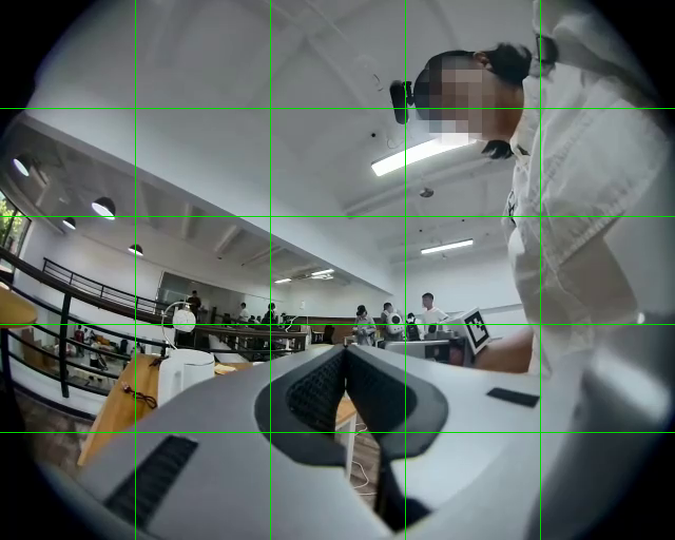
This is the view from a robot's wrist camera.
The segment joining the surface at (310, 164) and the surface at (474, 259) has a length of 16ft.
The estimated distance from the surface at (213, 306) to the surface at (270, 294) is 8ft.
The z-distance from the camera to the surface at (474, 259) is 13ft.
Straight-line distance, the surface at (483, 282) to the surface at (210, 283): 30ft.
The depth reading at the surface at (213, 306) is 17ft.
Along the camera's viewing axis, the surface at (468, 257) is 13ft out.
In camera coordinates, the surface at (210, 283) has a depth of 16ft.
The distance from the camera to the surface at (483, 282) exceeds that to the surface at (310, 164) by 4ft.
